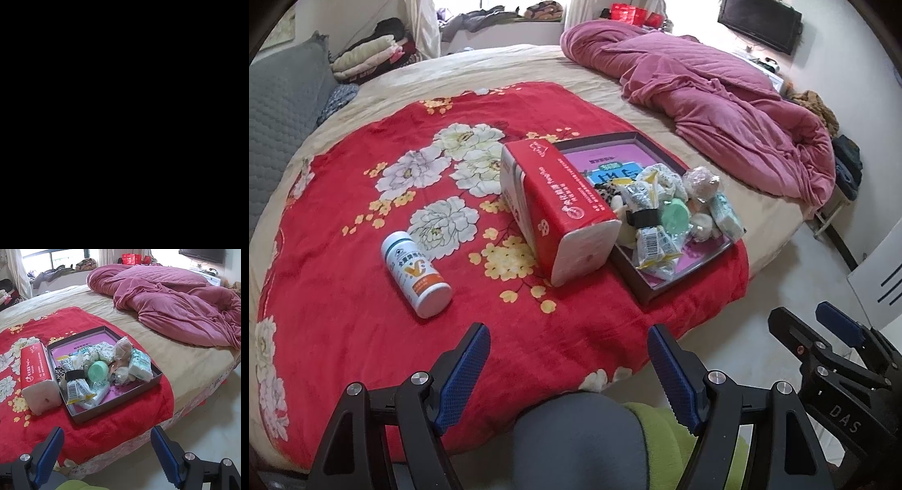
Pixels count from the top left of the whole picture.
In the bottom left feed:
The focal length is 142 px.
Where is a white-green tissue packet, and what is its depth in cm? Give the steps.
Location: (140, 366)
Opposite edges: (129, 362), (151, 368)
Apparent span = √((151 − 129)² + (368 − 362)²) = 23 px
Real span ≈ 4.8 cm
Depth = focal length × real span / apparent span = 142 × 4.8 / 23 = 29.6 cm
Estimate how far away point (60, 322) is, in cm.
62.4
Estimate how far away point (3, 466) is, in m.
0.063
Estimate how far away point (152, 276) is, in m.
0.652
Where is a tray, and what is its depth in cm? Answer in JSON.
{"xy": [116, 402], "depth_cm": 29.4}
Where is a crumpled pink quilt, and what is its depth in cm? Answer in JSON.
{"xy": [174, 307], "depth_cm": 44.2}
